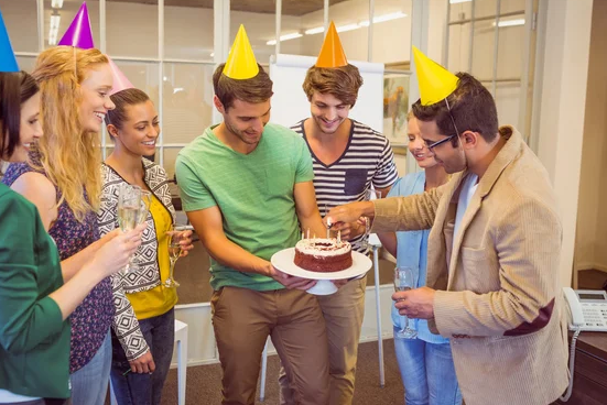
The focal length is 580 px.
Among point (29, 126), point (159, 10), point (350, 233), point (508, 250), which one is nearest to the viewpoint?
point (29, 126)

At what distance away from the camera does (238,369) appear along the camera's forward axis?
1957 mm

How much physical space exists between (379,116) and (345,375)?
1.60m

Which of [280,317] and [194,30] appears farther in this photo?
[194,30]

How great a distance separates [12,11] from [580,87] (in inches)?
143

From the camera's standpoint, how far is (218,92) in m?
1.98

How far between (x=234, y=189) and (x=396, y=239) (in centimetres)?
74

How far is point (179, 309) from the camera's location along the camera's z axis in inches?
137

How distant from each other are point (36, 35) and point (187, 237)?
1789mm

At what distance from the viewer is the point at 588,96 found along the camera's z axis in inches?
220

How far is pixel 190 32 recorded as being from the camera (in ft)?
11.5

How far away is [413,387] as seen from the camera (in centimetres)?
216

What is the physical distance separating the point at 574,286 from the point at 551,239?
132 inches

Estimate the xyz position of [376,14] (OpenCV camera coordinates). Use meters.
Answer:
(0.47, -1.20, 3.74)

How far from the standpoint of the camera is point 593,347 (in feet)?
8.21

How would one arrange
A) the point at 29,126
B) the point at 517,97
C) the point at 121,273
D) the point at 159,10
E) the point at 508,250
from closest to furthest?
1. the point at 29,126
2. the point at 508,250
3. the point at 121,273
4. the point at 159,10
5. the point at 517,97

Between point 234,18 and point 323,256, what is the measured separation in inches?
79.9

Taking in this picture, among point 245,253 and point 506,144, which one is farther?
point 245,253

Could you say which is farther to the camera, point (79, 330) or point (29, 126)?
point (79, 330)

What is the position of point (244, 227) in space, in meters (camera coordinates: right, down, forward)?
(-0.20, 0.09, 2.00)

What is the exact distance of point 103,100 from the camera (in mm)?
1632

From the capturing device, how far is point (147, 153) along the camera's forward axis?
80.2 inches

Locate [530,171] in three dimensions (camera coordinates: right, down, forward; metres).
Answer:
(0.58, -0.08, 1.50)
